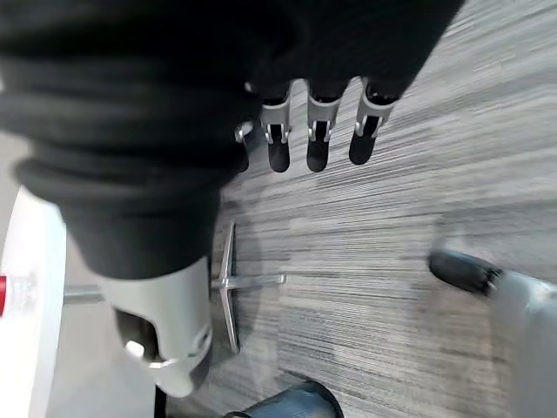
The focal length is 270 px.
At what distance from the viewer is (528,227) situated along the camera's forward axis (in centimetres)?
47.5

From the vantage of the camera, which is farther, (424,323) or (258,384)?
(258,384)

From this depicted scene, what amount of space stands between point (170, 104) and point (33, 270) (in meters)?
0.44

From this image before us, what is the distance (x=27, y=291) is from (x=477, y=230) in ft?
2.41

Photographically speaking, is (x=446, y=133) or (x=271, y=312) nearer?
(x=446, y=133)

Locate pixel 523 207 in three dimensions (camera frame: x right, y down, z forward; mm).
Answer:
(450, -23, 483)

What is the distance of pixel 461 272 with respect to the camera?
0.52 metres

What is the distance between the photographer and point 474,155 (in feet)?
1.77

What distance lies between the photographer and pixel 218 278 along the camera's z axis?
96.0 cm

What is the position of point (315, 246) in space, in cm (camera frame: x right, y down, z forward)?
(13.2, 6.7, 74.1)

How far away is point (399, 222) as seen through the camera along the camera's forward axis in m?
0.61

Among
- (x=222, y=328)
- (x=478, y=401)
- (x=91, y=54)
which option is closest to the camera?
(x=91, y=54)

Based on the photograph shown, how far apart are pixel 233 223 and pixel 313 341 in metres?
0.45

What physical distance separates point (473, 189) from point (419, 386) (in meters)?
0.41

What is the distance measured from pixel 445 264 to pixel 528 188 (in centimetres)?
18.9

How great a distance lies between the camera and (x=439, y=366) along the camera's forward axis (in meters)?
0.54

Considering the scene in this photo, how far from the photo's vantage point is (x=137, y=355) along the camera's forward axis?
0.07 meters

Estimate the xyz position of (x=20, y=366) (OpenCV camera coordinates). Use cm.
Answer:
(-32.3, 19.1, 35.6)

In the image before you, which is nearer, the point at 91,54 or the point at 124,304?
the point at 91,54

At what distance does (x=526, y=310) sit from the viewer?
0.33 metres

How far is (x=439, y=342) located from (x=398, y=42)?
25.01 inches

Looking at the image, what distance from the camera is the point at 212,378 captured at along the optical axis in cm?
96.7

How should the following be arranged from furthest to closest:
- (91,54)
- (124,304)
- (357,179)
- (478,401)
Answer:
(357,179) → (478,401) → (124,304) → (91,54)
